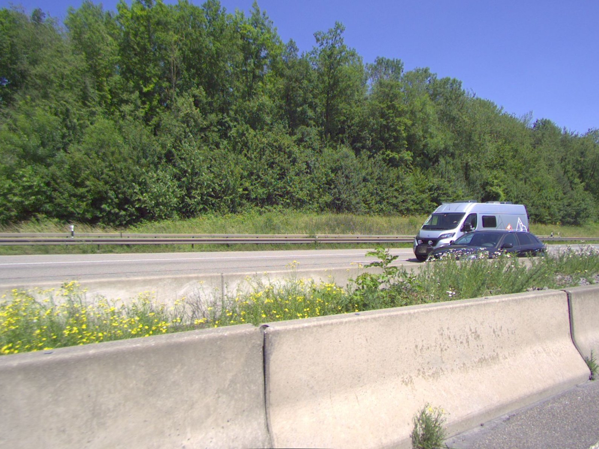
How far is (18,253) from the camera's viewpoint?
14867 millimetres

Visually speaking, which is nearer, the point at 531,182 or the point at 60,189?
the point at 60,189

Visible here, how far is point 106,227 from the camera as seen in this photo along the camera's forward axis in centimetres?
2053

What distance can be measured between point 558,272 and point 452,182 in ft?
137

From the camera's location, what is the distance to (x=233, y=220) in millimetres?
25430

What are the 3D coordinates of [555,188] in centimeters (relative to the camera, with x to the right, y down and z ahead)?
(4017, -536, 5885)

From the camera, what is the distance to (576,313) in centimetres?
402

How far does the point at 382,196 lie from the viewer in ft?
131

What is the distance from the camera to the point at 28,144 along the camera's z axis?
22837 millimetres

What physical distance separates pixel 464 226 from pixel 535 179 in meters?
52.1

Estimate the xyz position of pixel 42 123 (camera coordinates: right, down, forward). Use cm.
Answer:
(-1673, -634, 2371)

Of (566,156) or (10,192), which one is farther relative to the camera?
(566,156)

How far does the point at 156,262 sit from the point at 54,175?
16327mm

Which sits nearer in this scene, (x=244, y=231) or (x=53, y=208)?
(x=244, y=231)

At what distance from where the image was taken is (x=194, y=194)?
2797 centimetres

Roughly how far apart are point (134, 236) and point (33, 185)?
9324 mm

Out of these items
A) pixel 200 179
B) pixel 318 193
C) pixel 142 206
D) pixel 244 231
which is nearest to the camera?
pixel 244 231

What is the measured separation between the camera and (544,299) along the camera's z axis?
12.2ft

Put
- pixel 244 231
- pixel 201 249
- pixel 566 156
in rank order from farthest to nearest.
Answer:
pixel 566 156, pixel 244 231, pixel 201 249

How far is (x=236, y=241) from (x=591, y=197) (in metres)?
76.0

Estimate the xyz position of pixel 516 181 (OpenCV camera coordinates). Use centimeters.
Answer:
(3146, -603, 5421)

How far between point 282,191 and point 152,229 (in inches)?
539

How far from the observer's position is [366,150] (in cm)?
4197
